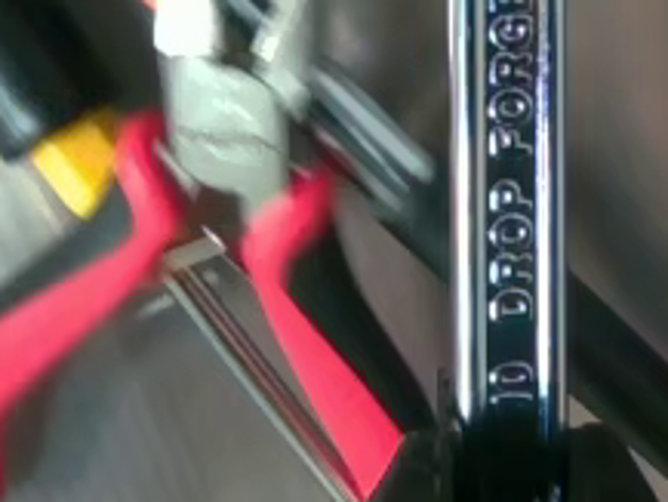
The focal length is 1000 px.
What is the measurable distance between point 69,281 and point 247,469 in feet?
0.175

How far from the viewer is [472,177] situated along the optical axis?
0.077 m

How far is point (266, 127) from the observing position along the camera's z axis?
0.111 m

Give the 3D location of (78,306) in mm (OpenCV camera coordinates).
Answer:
(-30, 6, 127)

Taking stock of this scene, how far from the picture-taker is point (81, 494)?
0.173m

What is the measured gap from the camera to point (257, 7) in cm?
11.4

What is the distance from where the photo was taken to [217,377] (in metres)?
0.162

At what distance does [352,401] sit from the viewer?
0.414 feet

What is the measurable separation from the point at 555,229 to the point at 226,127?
0.047m

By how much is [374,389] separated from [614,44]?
0.057m

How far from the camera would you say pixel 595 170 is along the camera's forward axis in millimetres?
140

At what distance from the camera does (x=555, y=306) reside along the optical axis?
0.256 feet

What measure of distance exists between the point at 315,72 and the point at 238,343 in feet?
0.183

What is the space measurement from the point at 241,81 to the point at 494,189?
0.042 metres

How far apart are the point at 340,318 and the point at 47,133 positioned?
44 millimetres

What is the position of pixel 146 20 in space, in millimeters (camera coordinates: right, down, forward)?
(-25, -31, 138)

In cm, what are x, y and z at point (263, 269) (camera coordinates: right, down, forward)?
(-0.8, 0.2, 11.9)

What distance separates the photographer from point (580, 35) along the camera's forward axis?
0.134 metres
